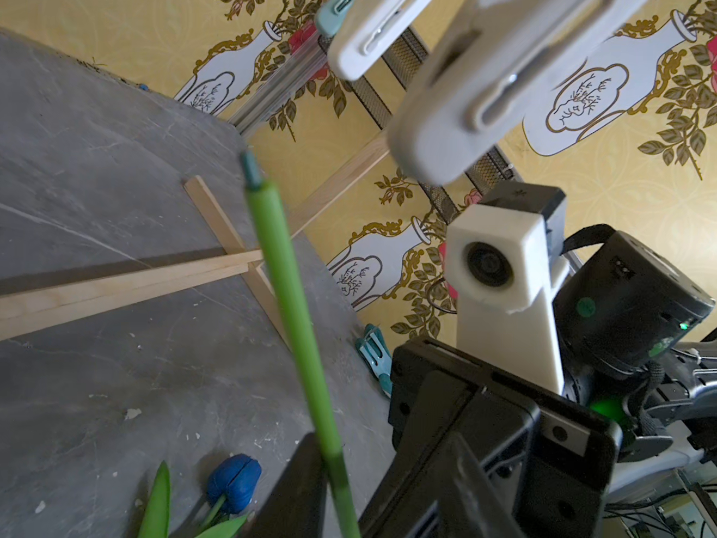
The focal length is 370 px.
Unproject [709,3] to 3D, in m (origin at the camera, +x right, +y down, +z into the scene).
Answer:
(0.627, -0.444, 0.592)

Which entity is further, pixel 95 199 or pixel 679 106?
pixel 679 106

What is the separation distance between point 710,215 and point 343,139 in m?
0.720

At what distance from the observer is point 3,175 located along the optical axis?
0.311 m

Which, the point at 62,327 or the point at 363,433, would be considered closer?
the point at 62,327

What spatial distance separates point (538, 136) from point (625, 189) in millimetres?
187

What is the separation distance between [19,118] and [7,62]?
7.7 centimetres

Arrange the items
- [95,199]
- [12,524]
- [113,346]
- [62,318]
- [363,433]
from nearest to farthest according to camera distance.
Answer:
1. [12,524]
2. [62,318]
3. [113,346]
4. [95,199]
5. [363,433]

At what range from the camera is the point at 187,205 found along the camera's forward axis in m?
0.494

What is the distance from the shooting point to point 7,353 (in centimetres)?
25.0

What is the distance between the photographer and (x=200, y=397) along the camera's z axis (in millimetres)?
348

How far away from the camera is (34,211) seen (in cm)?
31.7

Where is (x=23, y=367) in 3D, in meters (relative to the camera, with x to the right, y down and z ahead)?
(-0.217, 0.059, 0.252)

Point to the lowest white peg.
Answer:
(490,77)

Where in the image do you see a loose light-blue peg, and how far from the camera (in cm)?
(374, 349), 68.4 cm

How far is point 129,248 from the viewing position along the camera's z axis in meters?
0.375

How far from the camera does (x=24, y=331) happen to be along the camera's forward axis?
9.87 inches

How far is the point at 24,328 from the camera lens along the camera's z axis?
0.803ft

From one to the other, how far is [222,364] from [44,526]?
0.584 feet
